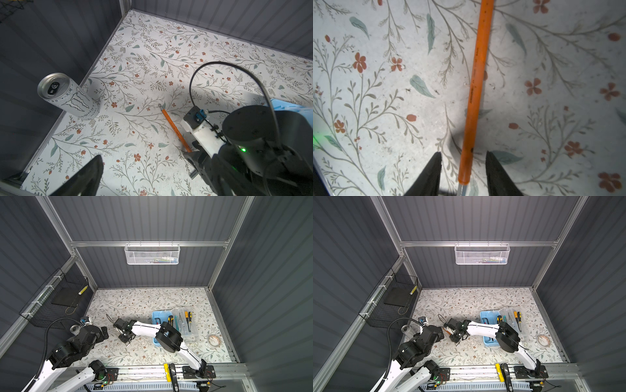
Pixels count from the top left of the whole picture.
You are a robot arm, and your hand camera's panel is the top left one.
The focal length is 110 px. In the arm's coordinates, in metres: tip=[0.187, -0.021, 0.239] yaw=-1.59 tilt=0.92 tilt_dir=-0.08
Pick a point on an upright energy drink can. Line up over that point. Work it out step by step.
Upright energy drink can: pixel (67, 96)
Spot straight below the gripper: (149, 157)
Gap right in the picture ≈ -0.160 m
Gap up in the picture ≈ 0.100 m
Picture right, in the arm's axes = (cos(yaw), sin(yaw)) = (cos(-1.59), sin(-1.59)) = (-0.019, -1.000)
Picture up, in the arm's axes = (-sin(yaw), cos(yaw)) = (1.000, -0.019)
Move = gap right · picture right + gap up · picture up = -0.160 · (-0.019, -1.000) + 0.100 · (1.000, -0.019) = (0.103, 0.158) m
Goal = tip + move = (0.187, -0.021) + (0.103, 0.158) = (0.290, 0.137) m
Length of the move = √(0.103² + 0.158²) = 0.189 m
Already lined up (within 0.02 m)? 0.189 ≥ 0.02, so no
